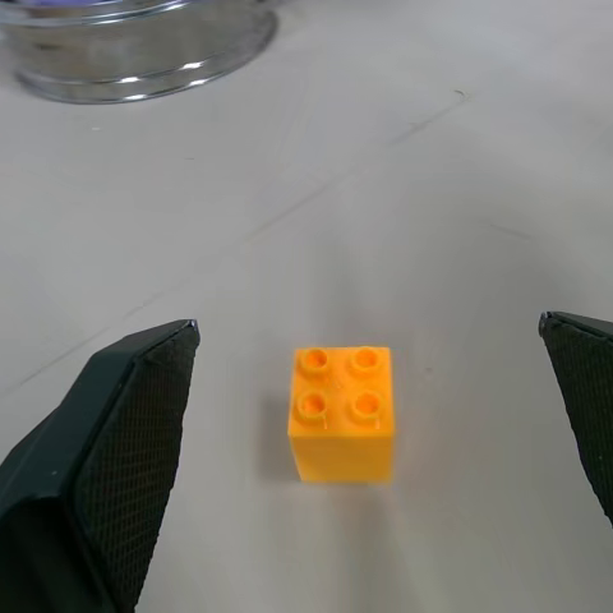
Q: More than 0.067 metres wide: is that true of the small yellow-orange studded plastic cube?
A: no
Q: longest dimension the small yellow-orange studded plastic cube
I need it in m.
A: 0.05
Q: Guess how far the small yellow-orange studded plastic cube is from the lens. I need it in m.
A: 0.15
